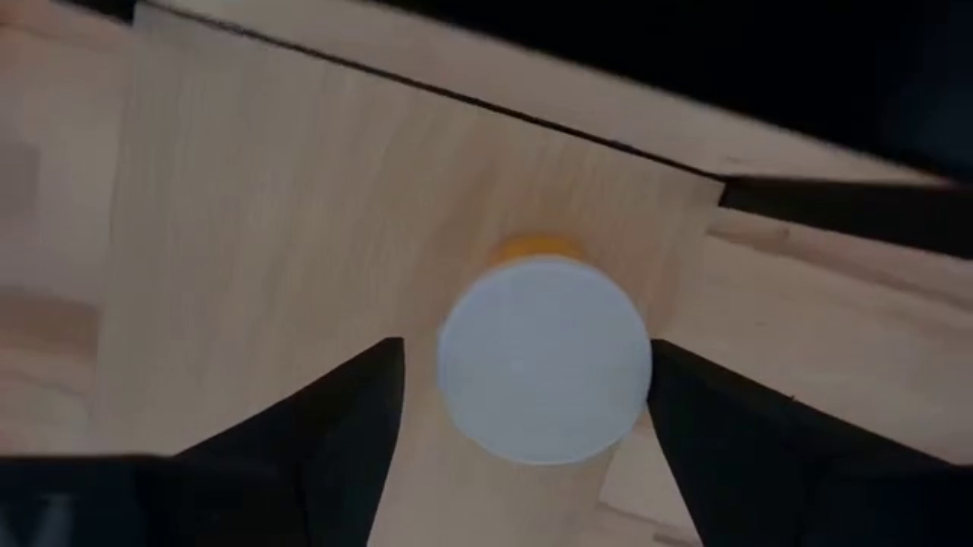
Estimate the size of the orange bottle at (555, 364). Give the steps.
Real span: about 4.6 cm
Opposite edges: (461, 294), (634, 423)
Apparent span = sqrt((634 - 461)^2 + (423 - 294)^2) = 216 px
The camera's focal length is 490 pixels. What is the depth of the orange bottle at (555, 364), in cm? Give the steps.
Depth = focal length * real span / apparent span = 490 * 4.6 / 216 = 10.4 cm
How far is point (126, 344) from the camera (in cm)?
18.7
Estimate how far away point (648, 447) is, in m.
0.227
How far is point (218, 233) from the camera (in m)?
0.174
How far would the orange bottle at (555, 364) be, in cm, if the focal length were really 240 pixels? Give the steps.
Depth = focal length * real span / apparent span = 240 * 4.6 / 216 = 5.1 cm
